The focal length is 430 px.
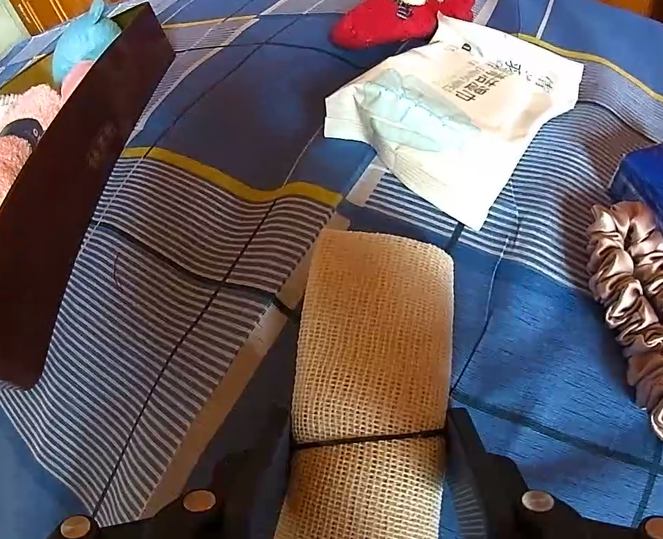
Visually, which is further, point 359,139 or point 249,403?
point 359,139

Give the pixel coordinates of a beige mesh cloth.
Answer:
(372, 369)

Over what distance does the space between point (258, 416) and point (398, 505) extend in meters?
0.052

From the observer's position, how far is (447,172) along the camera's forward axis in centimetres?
15.0

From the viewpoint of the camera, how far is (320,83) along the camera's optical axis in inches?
8.74

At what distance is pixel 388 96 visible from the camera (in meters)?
0.160

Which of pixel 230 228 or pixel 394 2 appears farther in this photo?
pixel 394 2

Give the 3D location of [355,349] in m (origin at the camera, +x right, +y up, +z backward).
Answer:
(0.006, -0.022, -0.115)

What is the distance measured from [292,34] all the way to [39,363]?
0.248 metres

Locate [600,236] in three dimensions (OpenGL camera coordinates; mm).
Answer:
(91, 13, -125)

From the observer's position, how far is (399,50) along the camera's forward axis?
223 mm

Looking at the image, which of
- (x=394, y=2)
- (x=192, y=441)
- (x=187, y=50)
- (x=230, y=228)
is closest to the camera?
(x=192, y=441)

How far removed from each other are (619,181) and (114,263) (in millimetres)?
218

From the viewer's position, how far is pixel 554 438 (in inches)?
4.26

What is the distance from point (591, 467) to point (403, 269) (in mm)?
85

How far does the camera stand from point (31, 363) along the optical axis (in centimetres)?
15.4

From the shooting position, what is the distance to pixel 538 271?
0.137 m

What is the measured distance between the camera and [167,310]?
0.528ft
